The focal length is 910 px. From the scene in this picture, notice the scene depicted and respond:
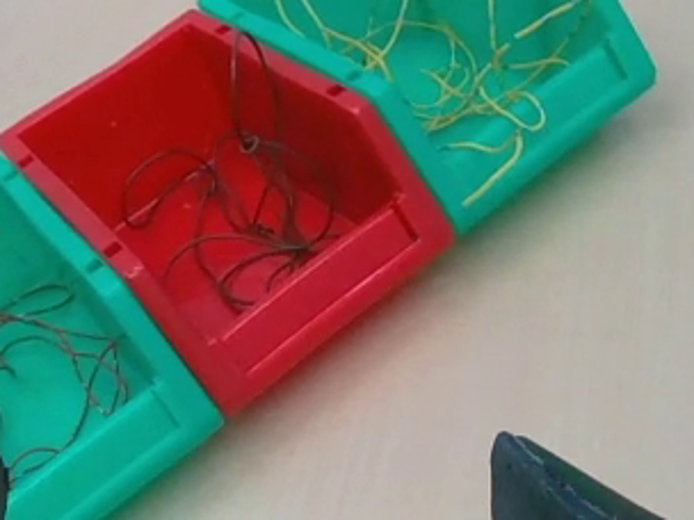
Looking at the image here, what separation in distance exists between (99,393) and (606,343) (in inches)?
8.51

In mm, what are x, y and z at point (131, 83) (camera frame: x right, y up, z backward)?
(-105, 85, -440)

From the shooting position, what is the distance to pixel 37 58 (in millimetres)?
631

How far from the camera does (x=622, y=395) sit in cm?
33.4

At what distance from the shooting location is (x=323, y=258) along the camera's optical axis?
1.173ft

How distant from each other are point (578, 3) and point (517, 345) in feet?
0.497

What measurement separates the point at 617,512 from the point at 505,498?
3.6cm

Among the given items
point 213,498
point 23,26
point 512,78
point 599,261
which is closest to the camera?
point 213,498

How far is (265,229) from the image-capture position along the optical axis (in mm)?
437

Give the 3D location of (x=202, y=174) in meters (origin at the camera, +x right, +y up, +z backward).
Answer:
(-0.077, 0.045, -0.482)

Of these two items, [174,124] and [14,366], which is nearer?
[14,366]

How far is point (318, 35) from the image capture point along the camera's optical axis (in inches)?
19.17

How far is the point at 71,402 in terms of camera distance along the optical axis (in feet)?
1.298

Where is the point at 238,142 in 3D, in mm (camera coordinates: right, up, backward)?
(-57, 61, -480)

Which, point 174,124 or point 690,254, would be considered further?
point 174,124

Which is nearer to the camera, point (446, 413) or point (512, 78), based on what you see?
point (446, 413)

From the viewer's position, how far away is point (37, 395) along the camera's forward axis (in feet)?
1.326

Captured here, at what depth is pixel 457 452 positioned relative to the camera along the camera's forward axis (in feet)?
1.094

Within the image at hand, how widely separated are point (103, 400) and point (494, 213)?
0.194 m

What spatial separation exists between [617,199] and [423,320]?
3.98 inches

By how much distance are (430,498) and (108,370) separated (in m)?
0.164

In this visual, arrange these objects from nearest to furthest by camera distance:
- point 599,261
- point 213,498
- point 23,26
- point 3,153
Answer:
1. point 213,498
2. point 599,261
3. point 3,153
4. point 23,26

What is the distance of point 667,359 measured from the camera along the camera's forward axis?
340 mm
